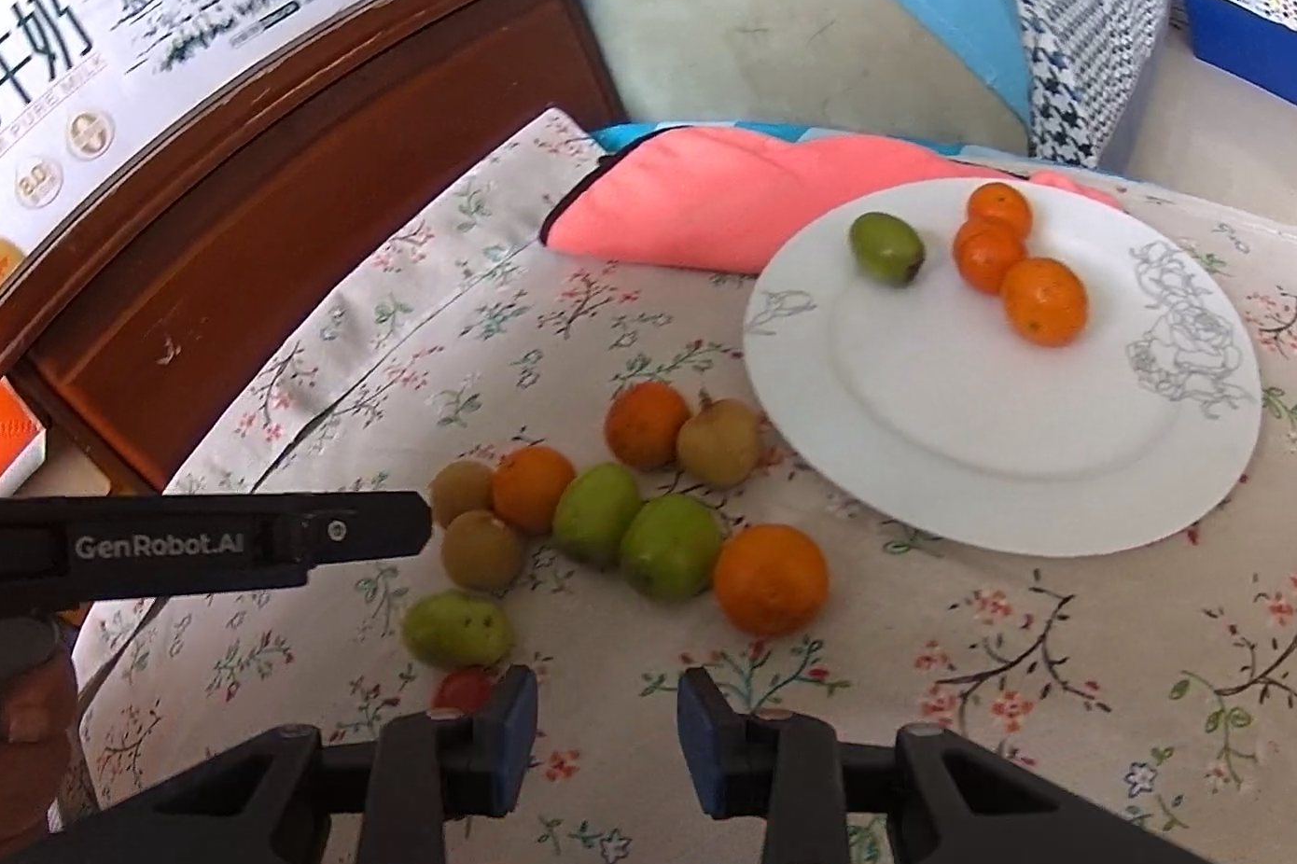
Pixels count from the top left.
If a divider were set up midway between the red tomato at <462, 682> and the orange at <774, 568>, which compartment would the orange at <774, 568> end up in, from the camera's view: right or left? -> Right.
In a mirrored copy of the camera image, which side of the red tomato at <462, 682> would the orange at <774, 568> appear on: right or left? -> Left.
